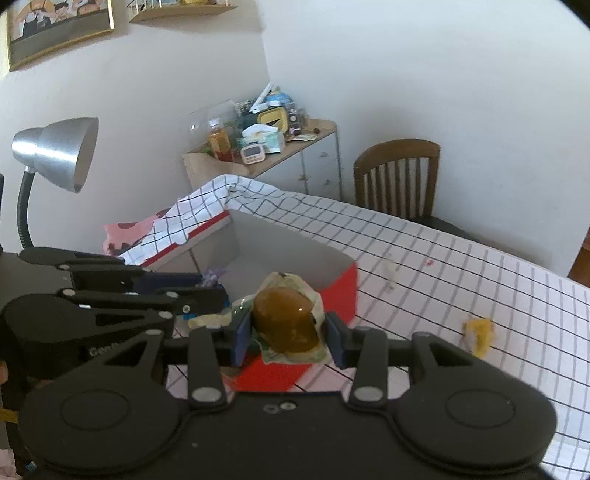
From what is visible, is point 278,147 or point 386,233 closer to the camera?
point 386,233

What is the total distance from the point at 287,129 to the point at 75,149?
0.968 meters

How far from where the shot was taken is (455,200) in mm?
1039

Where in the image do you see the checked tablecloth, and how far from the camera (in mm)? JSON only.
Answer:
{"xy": [479, 281], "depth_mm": 403}

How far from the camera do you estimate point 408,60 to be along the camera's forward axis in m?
0.803

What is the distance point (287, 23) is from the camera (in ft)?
3.115

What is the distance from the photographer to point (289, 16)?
0.921 meters

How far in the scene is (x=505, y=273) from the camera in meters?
0.401

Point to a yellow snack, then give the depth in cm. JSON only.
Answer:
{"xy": [478, 334], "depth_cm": 29.6}

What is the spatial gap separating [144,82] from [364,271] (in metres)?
0.950

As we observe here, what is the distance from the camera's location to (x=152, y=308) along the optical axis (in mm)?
129

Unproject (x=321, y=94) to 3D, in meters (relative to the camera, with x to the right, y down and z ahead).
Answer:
(0.143, -0.729, 1.120)

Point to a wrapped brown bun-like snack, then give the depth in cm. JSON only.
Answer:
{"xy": [286, 321], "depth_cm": 12.8}

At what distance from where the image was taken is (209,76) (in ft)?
3.080

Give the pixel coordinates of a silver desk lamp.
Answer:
(52, 148)

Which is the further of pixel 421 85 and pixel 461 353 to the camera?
pixel 421 85

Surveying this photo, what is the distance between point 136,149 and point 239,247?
2.077ft

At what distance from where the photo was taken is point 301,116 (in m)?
1.174

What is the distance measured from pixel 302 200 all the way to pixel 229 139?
1.307ft

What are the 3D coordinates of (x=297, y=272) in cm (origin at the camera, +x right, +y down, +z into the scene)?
(1.2, 3.3, 45.1)

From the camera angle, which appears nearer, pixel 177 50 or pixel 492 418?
pixel 492 418
